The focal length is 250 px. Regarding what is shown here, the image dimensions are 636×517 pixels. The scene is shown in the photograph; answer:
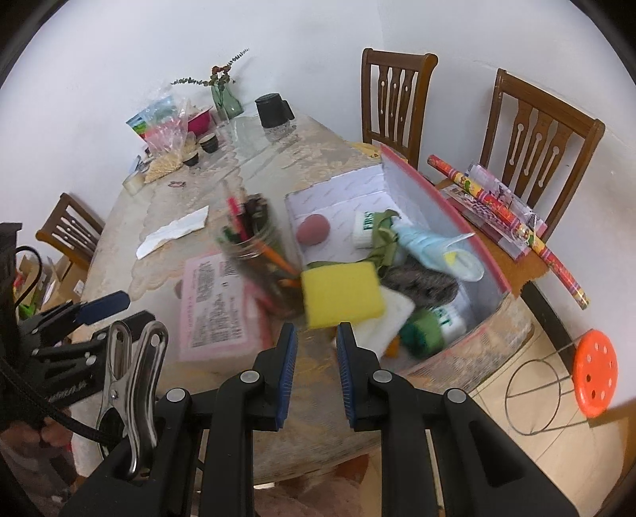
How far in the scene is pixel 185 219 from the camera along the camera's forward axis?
46.6 centimetres

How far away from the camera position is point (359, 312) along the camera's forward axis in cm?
19.6

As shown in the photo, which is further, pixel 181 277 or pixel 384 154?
pixel 181 277

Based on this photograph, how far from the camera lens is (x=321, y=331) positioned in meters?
0.271

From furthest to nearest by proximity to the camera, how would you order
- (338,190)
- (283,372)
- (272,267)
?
(338,190), (272,267), (283,372)

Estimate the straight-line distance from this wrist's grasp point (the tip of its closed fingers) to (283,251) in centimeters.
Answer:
11.0

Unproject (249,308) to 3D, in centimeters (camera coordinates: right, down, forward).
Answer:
(-7.4, 4.4, 25.3)

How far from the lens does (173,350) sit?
11.37 inches

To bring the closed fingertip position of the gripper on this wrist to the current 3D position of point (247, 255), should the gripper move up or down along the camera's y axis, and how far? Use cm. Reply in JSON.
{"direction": "up", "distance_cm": 4.6}

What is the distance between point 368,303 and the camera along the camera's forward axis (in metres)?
0.197

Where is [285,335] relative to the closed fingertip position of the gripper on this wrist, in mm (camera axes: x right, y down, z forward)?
(-16, -6, -21)

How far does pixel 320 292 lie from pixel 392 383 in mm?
140

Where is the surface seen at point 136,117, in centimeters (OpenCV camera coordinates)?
(-67.5, -55.3, 58.5)

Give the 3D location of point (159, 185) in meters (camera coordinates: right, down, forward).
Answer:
(-0.528, -0.271, 0.654)

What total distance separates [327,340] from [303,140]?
51.6cm

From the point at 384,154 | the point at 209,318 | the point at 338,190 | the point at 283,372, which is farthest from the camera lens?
the point at 338,190

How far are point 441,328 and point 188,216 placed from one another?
0.515 metres

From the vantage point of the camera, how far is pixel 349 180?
362 millimetres

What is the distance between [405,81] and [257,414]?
1076 millimetres

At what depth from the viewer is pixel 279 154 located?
1.819 feet

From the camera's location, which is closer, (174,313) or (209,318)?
(209,318)

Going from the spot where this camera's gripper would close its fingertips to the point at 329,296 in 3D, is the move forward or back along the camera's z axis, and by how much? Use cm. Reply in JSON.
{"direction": "forward", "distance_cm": 7.8}

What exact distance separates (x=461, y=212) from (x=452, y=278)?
0.592 meters

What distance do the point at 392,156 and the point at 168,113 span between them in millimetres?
791

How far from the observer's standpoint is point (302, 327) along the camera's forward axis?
0.911ft

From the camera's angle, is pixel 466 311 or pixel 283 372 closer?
pixel 283 372

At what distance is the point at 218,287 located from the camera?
0.256m
